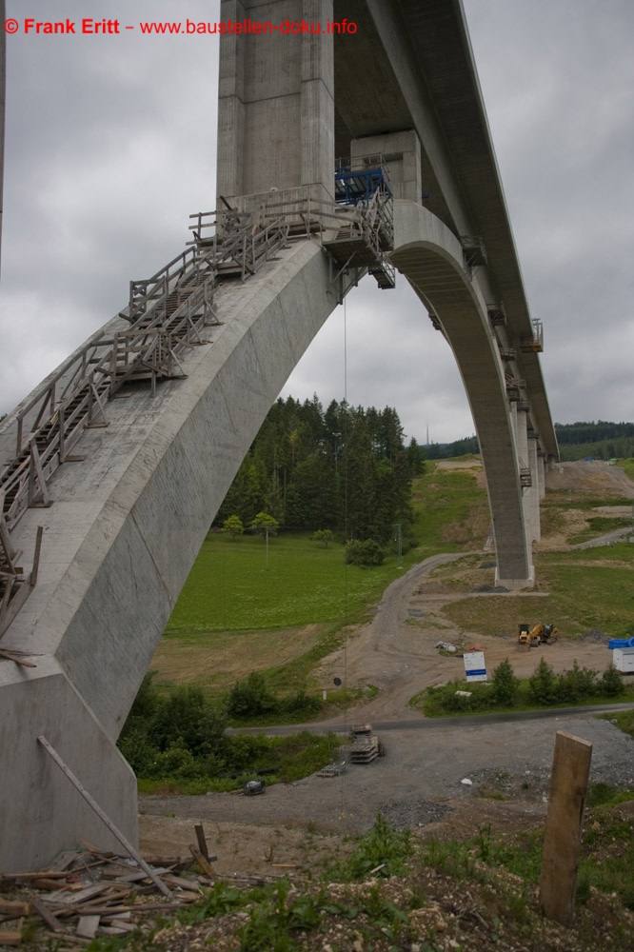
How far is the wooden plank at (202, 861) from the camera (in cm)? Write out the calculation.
Opposite edges: (191, 845), (213, 880)
Real size ≈ 37.9 cm
Size in the image = √((213 − 191)² + (880 − 845)²) = 41 px
Focal length ≈ 710 px
Depth = focal length × real size / size in the image = 710 × 37.9 / 41 = 656.3 cm
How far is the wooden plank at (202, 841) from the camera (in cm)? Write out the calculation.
Opposite edges: (199, 823), (207, 862)
Real size ≈ 36.8 cm
Size in the image = √((207 − 199)² + (862 − 823)²) = 40 px
Depth = focal length × real size / size in the image = 710 × 36.8 / 40 = 653.2 cm
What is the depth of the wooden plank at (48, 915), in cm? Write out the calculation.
Opposite edges: (33, 898), (59, 932)
Real size ≈ 28.7 cm
Size in the image = √((59 − 33)² + (932 − 898)²) = 43 px
Depth = focal length × real size / size in the image = 710 × 28.7 / 43 = 473.9 cm
